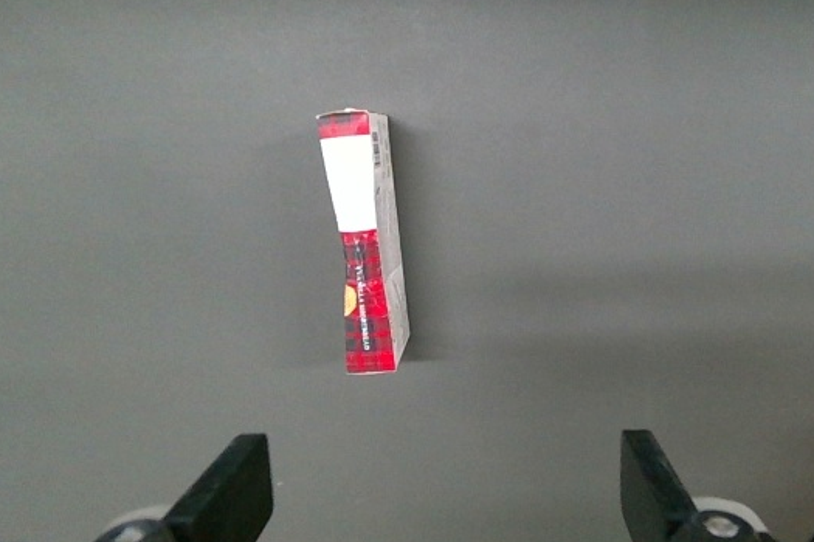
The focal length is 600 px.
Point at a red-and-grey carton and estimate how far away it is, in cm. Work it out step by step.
Position in the image: (365, 242)
Opposite edges: (350, 108), (380, 371)
Span in pixels = √((380 − 350)² + (371 − 108)²) = 265 px
Physical span ≈ 21.8 cm
Distance from the camera = focal length × physical span ÷ span in pixels = 600 × 21.8 ÷ 265 = 49.4 cm
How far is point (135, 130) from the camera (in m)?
0.51
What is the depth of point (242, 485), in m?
0.12
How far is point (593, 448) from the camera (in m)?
0.58
